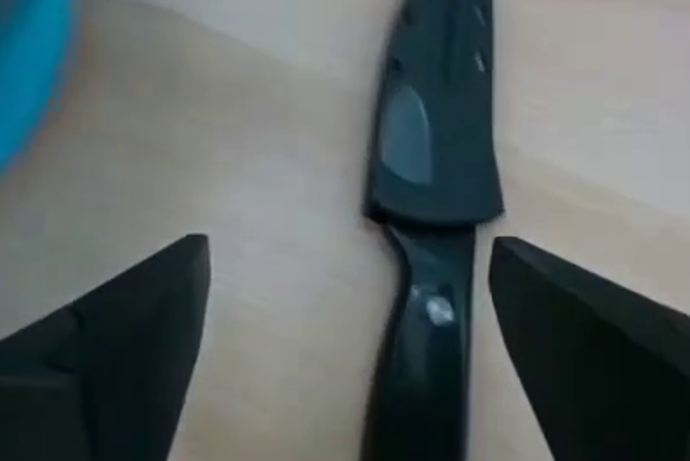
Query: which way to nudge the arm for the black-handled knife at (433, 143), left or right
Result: right
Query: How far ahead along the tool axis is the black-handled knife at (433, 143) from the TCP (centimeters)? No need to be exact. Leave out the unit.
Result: 18
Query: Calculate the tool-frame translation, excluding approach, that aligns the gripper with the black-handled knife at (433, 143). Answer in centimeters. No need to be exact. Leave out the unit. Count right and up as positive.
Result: 6, -4
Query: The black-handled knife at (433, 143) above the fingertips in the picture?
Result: yes
